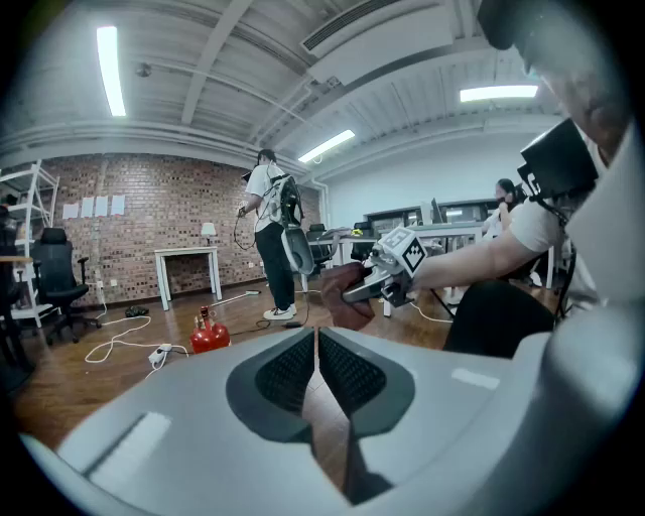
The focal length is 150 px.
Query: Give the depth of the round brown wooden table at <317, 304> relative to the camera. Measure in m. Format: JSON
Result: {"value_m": null}
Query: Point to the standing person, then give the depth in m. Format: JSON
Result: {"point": [270, 237], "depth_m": 1.12}
